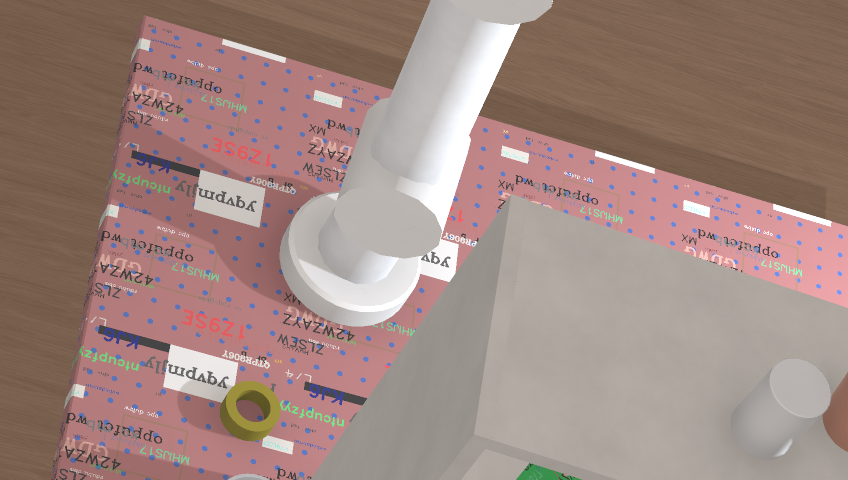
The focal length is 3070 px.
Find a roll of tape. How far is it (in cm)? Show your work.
Pixel: (241, 423)
Endpoints: (233, 435), (266, 386)
Apparent size = sqrt((266 - 233)^2 + (435 - 386)^2) = 59 px
Real size: about 5.4 cm
Distance = focal length * real size / apparent size = 3070 * 5.4 / 59 = 281.0 cm
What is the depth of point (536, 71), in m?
4.21
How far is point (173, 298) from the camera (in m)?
2.76
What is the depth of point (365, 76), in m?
4.11
